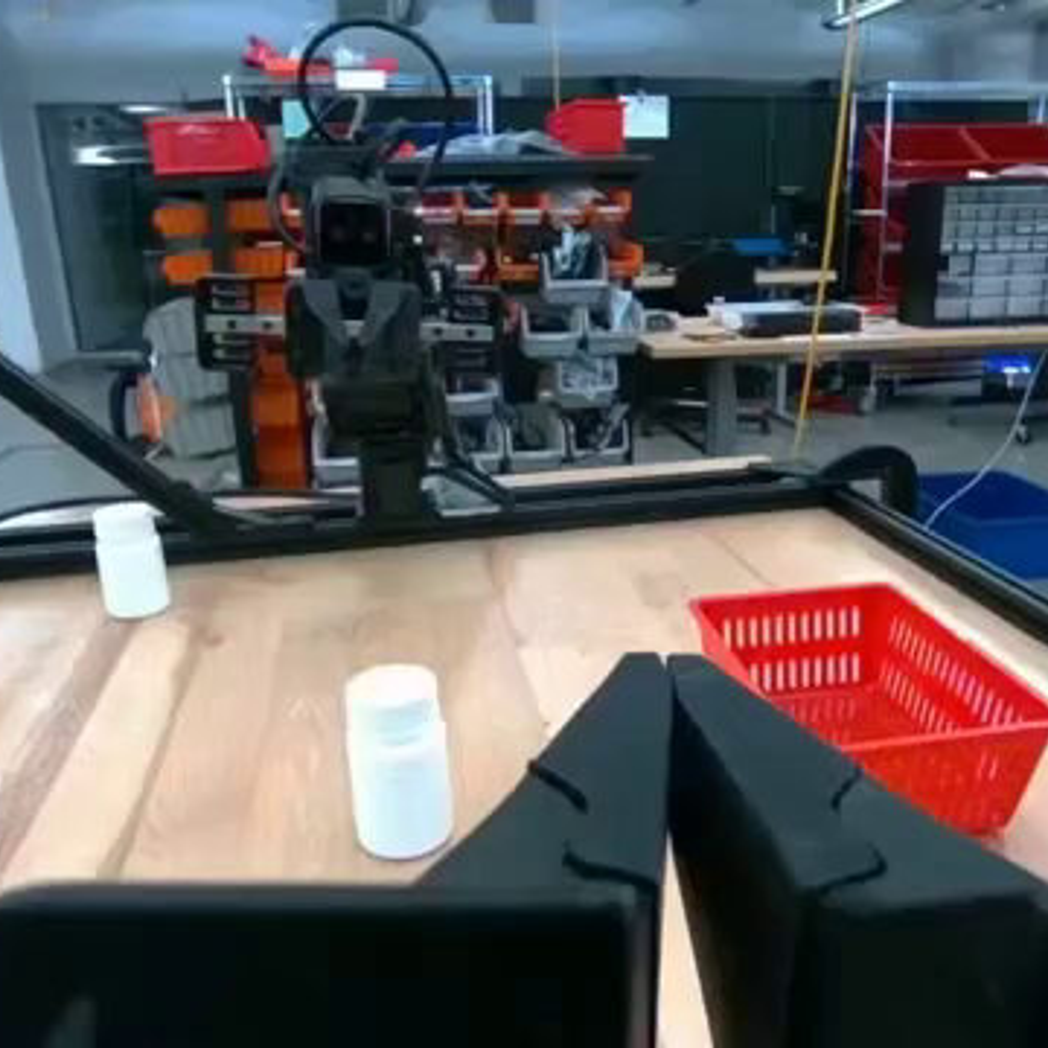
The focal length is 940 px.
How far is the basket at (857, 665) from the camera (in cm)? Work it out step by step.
Physical span ≈ 15.7 cm
Edges: (760, 593), (1027, 786)
Apparent span = √((1027 − 760)² + (786 − 593)²) = 329 px
Distance = focal length × physical span ÷ apparent span = 940 × 15.7 ÷ 329 = 44.9 cm
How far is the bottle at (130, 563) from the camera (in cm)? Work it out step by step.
Physical span ≈ 7.5 cm
Edges: (119, 504), (141, 615)
Apparent span = √((141 − 119)² + (615 − 504)²) = 113 px
Distance = focal length × physical span ÷ apparent span = 940 × 7.5 ÷ 113 = 62.4 cm
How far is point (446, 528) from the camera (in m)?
0.76
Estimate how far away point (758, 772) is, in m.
0.07
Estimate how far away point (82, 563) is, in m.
0.70
